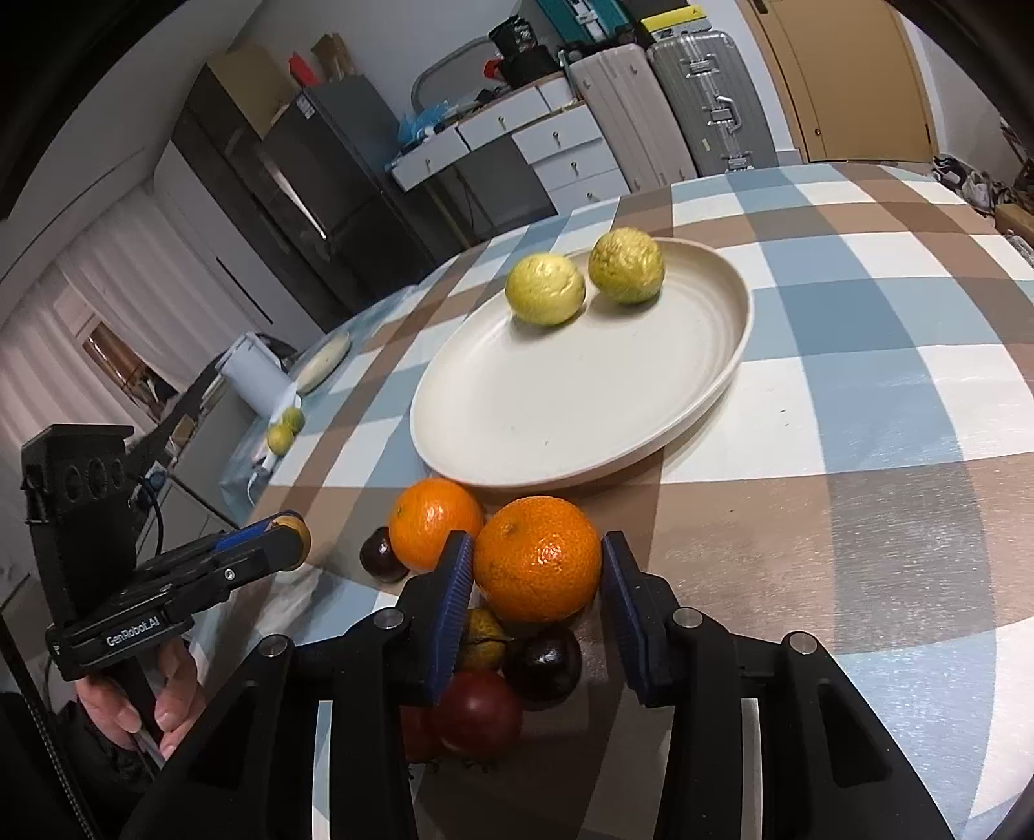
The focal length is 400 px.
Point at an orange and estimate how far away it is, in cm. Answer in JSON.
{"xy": [536, 552], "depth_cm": 10.6}
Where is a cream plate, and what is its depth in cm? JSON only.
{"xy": [515, 404], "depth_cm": 22.1}
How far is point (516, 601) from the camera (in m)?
0.107
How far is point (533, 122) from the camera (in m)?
1.223
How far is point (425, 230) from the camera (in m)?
1.801
